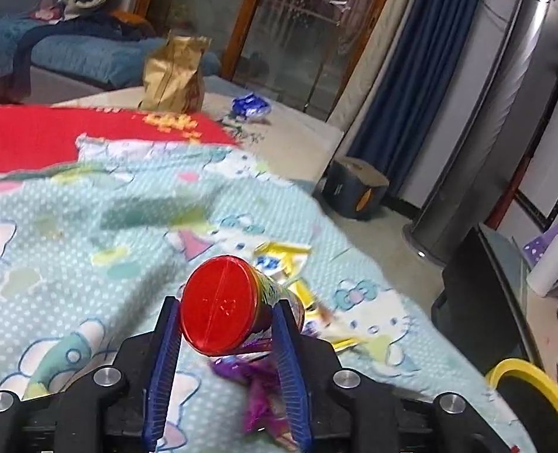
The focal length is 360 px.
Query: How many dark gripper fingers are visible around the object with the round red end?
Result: There are two gripper fingers visible.
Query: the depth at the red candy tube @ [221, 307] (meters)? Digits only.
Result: 0.110
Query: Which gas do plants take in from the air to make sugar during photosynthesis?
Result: Plants take in carbon dioxide.
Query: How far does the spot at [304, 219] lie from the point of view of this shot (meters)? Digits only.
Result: 0.387
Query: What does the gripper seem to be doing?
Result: It seems to be picking up or holding a small cylinder with a red end above a patterned sheet.
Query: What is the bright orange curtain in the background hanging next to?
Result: The curtain is actually dark blue, not bright orange, and it hangs next to a pale curtain or wall.
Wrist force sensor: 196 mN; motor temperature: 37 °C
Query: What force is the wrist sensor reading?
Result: The wrist force sensor reads 196 mN.
